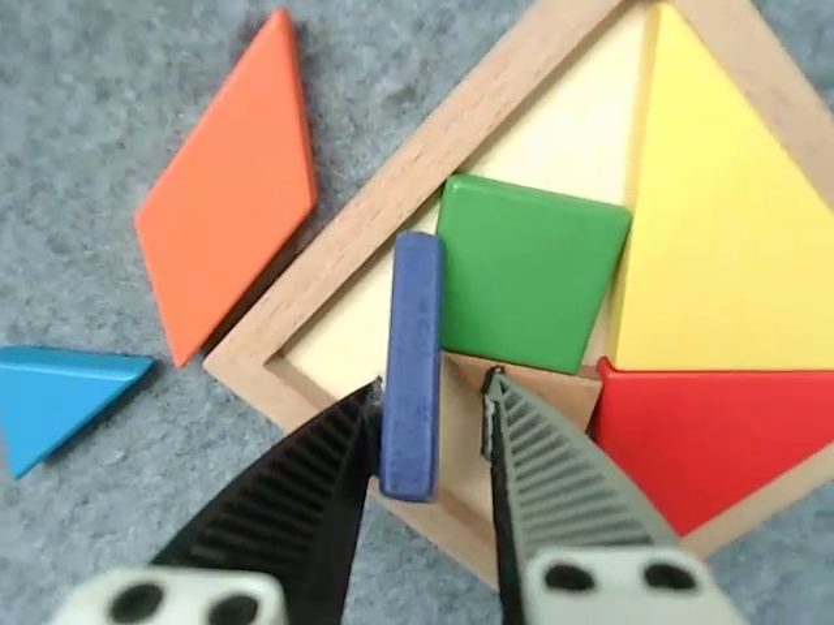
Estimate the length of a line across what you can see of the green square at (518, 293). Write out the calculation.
Physical size ≈ 3.5 cm
Endpoints: (505, 360), (540, 191)
Size in the image = √((540 − 505)² + (360 − 191)²) = 173 px
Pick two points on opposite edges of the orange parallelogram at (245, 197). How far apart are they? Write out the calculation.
Physical size ≈ 2.5 cm
Endpoints: (179, 153), (293, 230)
Size in the image = √((293 − 179)² + (230 − 153)²) = 138 px
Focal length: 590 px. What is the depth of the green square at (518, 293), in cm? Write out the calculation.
Distance = focal length × physical size ÷ size in the image = 590 × 3.5 ÷ 173 = 11.9 cm
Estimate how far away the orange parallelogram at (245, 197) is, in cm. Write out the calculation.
Distance = focal length × physical size ÷ size in the image = 590 × 2.5 ÷ 138 = 10.7 cm
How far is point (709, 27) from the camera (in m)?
0.100
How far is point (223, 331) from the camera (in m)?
0.133
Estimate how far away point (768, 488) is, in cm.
13.7
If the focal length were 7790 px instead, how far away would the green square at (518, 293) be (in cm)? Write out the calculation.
Distance = focal length × physical size ÷ size in the image = 7790 × 3.5 ÷ 173 = 157.6 cm
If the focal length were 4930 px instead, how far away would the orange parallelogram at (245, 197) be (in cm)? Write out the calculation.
Distance = focal length × physical size ÷ size in the image = 4930 × 2.5 ÷ 138 = 89.3 cm
